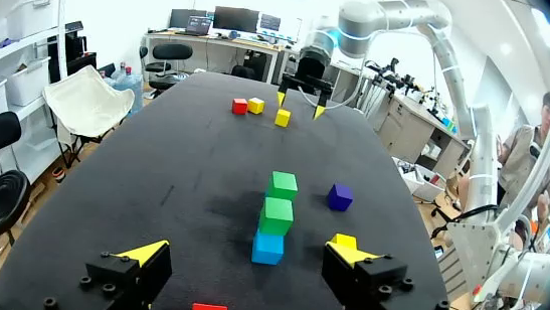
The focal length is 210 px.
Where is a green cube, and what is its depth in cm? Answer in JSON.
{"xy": [275, 222], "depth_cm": 21.8}
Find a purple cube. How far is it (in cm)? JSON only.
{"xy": [340, 197], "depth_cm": 30.5}
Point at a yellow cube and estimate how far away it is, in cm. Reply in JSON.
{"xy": [254, 105], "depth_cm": 52.6}
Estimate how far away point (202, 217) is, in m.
0.27
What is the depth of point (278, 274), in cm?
22.6
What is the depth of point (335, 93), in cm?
263.6
